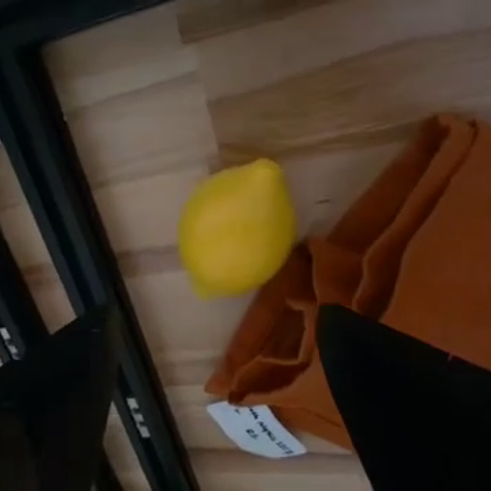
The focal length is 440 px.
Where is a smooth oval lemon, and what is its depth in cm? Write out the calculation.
Location: (235, 227)
Endpoints: (177, 249), (294, 213)
Apparent size = √((294 − 177)² + (249 − 213)²) = 122 px
True size ≈ 4.3 cm
Distance = focal length × true size ÷ apparent size = 440 × 4.3 ÷ 122 = 15.5 cm
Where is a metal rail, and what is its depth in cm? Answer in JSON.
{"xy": [62, 232], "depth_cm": 18.7}
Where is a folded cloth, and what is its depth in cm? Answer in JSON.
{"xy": [450, 259], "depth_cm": 15.6}
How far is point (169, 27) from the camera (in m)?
0.158
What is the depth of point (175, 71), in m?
0.164
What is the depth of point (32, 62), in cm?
16.5
